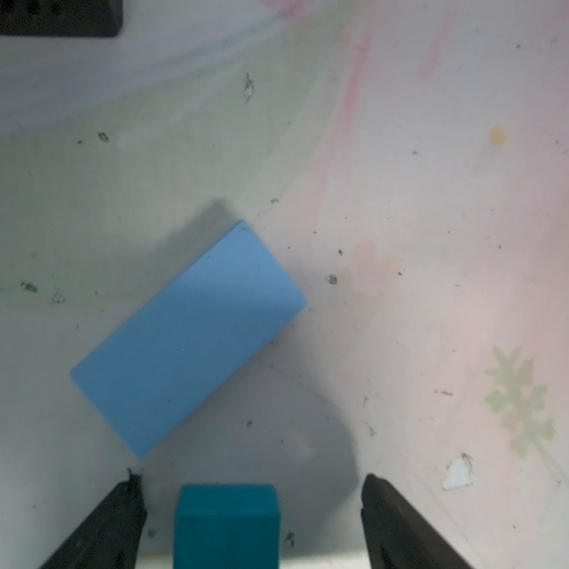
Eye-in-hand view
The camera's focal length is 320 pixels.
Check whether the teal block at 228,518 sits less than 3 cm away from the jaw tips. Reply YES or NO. YES.
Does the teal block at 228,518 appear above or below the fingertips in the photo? Below.
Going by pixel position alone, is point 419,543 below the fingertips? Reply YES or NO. YES.
